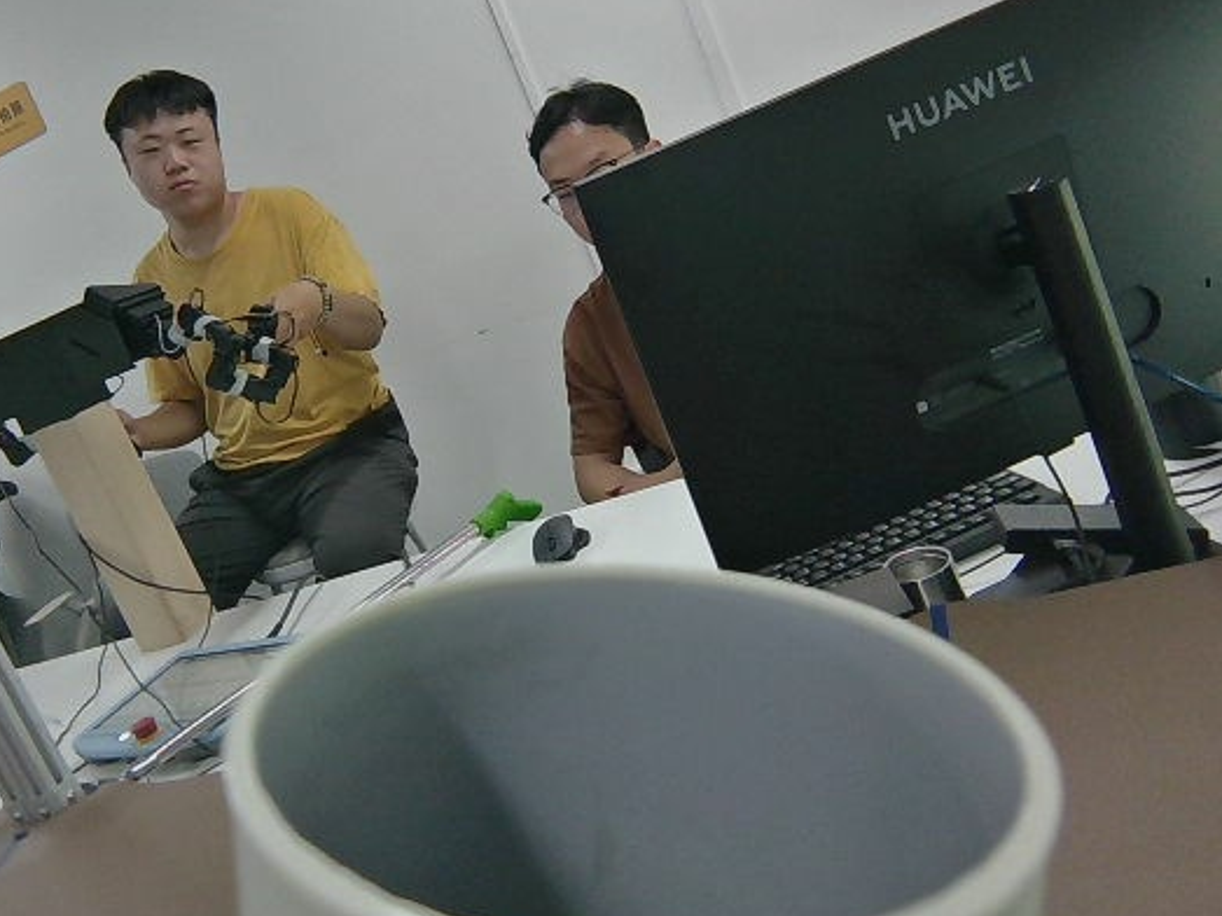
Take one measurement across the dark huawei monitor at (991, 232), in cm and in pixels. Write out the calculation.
Physical size ≈ 31.7 cm
Opposite edges: (910, 43), (1077, 434)
Apparent size = √((1077 − 910)² + (434 − 43)²) = 425 px
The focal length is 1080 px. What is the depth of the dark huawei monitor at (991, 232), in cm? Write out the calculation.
Distance = focal length × physical size / apparent size = 1080 × 31.7 / 425 = 80.6 cm
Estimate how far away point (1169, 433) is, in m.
0.97
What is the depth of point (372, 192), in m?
2.80
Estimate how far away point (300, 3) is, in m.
2.69
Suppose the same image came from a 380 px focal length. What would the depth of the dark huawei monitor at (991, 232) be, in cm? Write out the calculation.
Distance = focal length × physical size / apparent size = 380 × 31.7 / 425 = 28.3 cm
